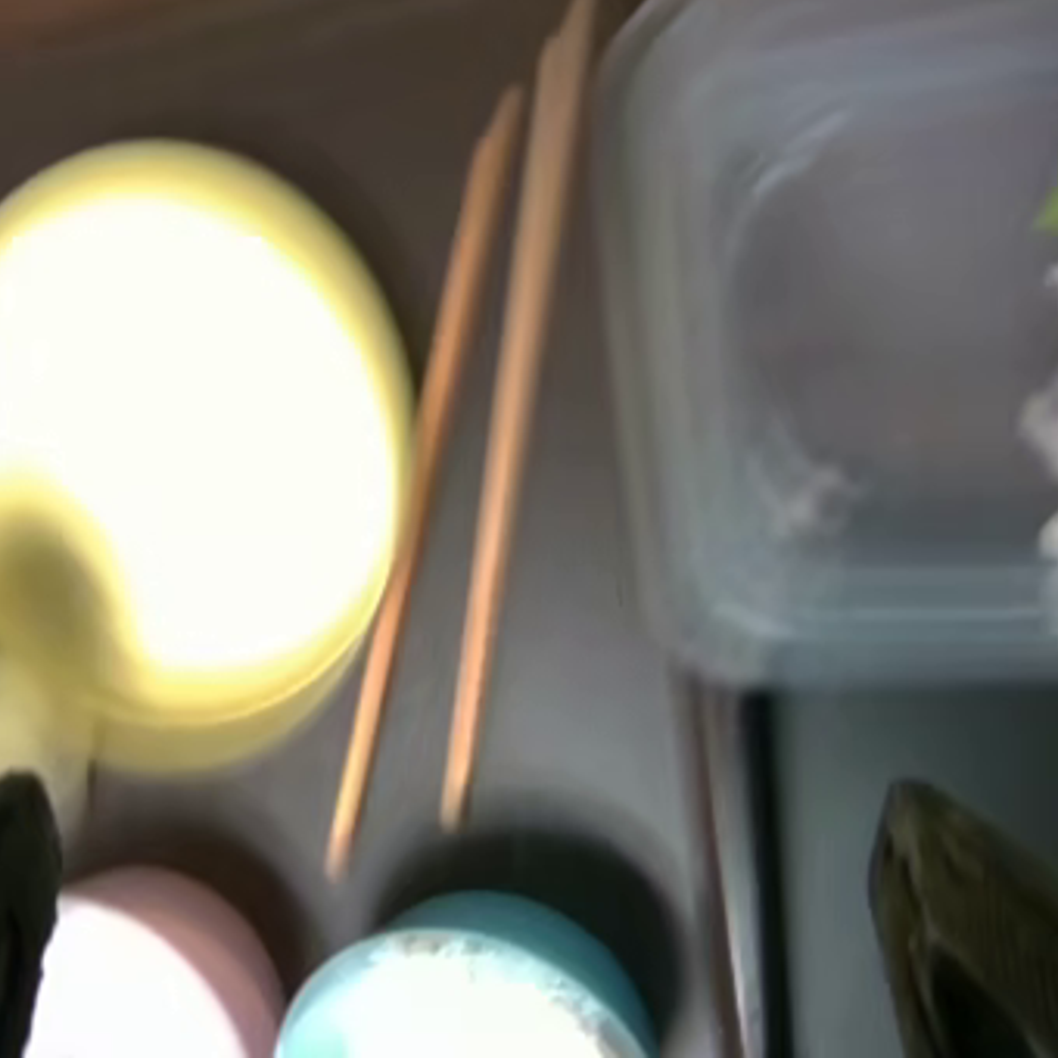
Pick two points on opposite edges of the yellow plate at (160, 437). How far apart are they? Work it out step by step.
True size ≈ 20.9 cm
Edge pixels: (106, 762), (208, 151)
Size in the image = √((208 - 106)² + (762 - 151)²) = 619 px
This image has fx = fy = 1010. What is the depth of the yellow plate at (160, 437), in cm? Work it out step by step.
Distance = focal length · true size / size in the image = 1010 · 20.9 / 619 = 34.1 cm
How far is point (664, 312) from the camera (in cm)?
28.0
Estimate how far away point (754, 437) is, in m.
0.275
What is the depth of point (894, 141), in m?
0.257
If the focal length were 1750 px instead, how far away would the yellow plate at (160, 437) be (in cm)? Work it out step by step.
Distance = focal length · true size / size in the image = 1750 · 20.9 / 619 = 59.1 cm
